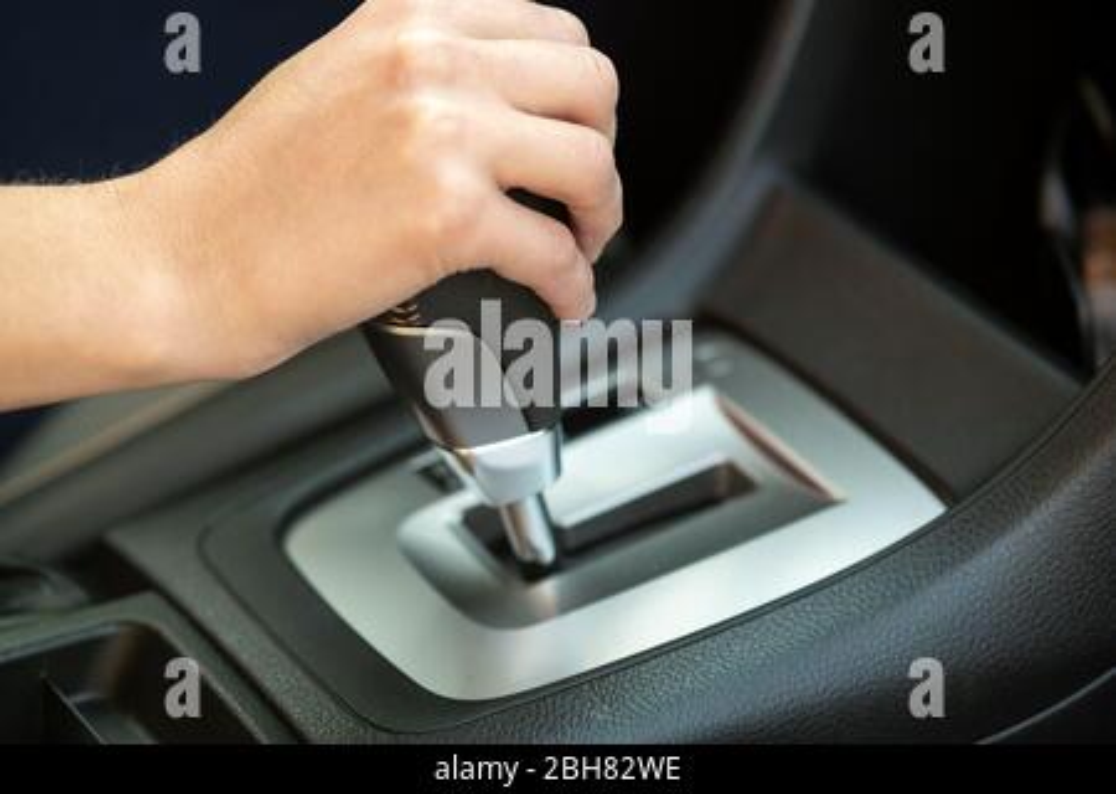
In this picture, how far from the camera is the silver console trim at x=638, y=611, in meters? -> It's about 0.812 m away.
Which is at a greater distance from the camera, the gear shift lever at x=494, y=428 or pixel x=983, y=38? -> That's pixel x=983, y=38.
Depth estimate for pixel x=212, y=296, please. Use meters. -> The camera is 0.710 m from pixel x=212, y=296.
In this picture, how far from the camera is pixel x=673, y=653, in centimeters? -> I'd estimate 77.1 cm.
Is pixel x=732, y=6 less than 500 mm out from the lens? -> no
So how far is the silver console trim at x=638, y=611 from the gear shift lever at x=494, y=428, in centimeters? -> Looks like 8.5 cm.
